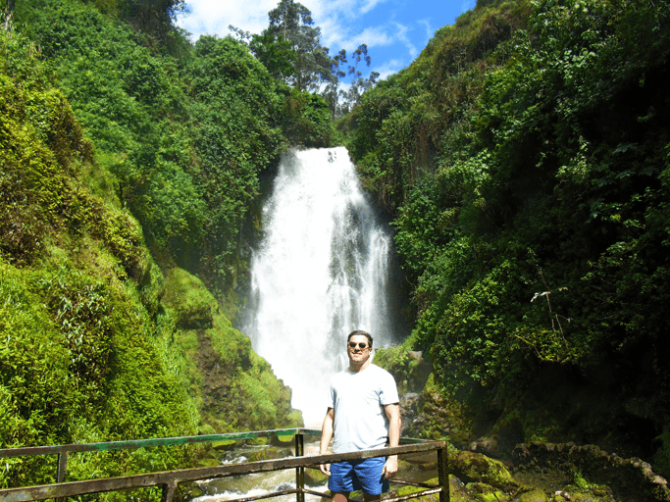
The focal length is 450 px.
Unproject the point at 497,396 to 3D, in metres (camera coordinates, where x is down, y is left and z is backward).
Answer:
(3.39, -3.79, -10.34)

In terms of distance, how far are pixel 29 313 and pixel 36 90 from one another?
202 inches

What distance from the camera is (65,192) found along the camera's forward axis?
24.1 ft

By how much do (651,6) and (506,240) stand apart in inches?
206

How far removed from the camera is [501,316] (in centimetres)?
1008

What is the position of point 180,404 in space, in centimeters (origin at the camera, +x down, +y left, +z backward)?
(232, 234, -682)

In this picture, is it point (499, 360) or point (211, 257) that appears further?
point (211, 257)

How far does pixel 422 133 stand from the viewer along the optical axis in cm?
1886

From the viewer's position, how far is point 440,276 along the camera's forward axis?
47.8 ft

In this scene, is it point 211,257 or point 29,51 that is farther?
point 211,257

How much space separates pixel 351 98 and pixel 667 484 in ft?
154

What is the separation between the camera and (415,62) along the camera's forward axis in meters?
25.1

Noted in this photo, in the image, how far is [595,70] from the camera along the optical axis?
8.62 m

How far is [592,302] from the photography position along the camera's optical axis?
25.6 feet

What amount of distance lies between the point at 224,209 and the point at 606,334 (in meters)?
14.0

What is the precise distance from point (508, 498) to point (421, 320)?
7469mm

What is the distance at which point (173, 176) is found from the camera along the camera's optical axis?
1550cm

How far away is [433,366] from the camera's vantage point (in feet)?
42.1

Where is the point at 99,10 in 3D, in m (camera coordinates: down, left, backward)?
(-9.39, 9.17, -17.63)

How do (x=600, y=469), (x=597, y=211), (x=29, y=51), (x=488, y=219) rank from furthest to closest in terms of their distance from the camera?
1. (x=488, y=219)
2. (x=29, y=51)
3. (x=597, y=211)
4. (x=600, y=469)

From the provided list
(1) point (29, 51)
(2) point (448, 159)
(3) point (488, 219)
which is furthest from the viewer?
(2) point (448, 159)

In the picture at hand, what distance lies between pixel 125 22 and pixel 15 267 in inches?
676
